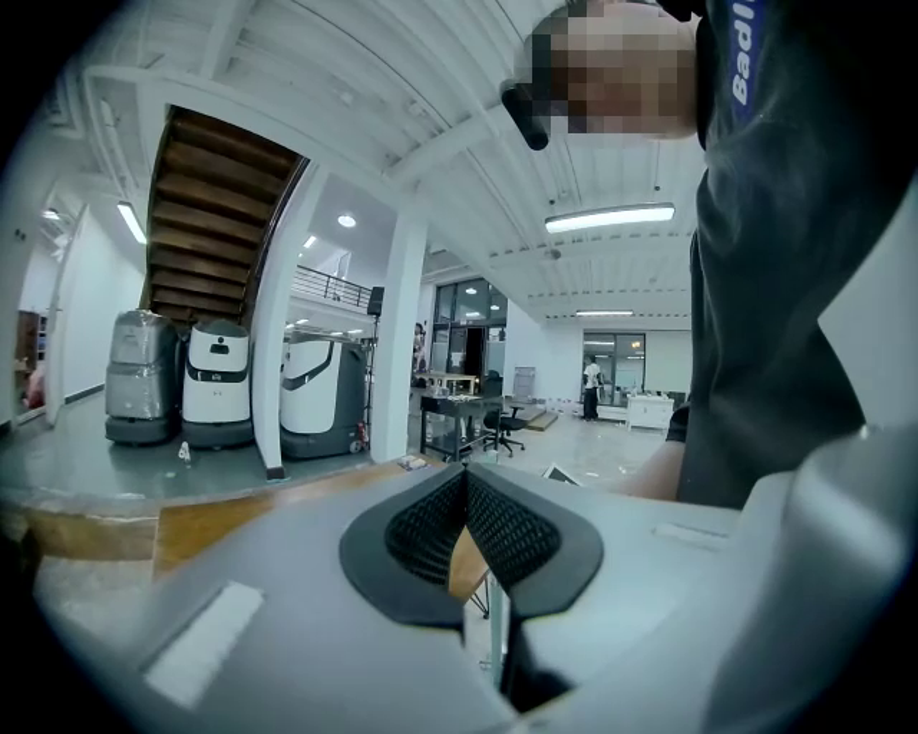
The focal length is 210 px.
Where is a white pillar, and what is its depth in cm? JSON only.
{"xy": [395, 346], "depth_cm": 164.5}
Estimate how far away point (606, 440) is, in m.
3.343
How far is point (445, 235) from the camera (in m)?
2.199
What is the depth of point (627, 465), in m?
2.269
